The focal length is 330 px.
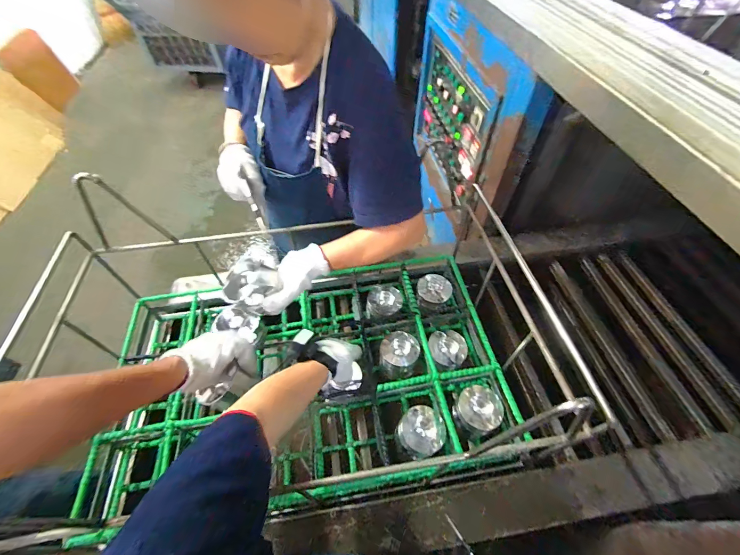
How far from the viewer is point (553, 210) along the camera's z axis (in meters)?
1.004

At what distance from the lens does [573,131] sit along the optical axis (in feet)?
2.859

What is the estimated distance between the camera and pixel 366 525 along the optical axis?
58.3cm

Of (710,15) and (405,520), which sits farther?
(710,15)

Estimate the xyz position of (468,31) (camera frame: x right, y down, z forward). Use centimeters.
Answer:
(27.0, -67.5, 88.9)

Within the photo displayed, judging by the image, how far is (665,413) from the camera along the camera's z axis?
74.2 cm

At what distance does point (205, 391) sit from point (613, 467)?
0.802 metres

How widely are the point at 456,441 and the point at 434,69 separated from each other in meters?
1.220

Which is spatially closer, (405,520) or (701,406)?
(405,520)

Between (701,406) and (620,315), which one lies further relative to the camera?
(620,315)

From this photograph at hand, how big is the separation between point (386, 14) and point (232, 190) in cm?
180.5

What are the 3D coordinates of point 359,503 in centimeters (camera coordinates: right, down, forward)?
(-2.0, 42.0, 60.4)

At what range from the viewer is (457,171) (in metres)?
1.113

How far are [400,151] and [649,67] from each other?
0.373 m

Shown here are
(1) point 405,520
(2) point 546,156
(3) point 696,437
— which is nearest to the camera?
(1) point 405,520

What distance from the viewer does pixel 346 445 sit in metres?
0.675

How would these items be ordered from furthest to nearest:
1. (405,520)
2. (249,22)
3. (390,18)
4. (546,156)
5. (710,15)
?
(390,18)
(710,15)
(546,156)
(405,520)
(249,22)

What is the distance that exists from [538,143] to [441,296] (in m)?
0.513

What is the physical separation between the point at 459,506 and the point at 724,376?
738 millimetres

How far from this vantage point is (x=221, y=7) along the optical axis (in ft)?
1.510

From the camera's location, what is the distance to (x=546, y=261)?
1.018 metres

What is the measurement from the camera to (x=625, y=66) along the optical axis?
482 mm

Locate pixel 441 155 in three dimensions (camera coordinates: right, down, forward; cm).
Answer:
(26.5, -45.1, 119.9)
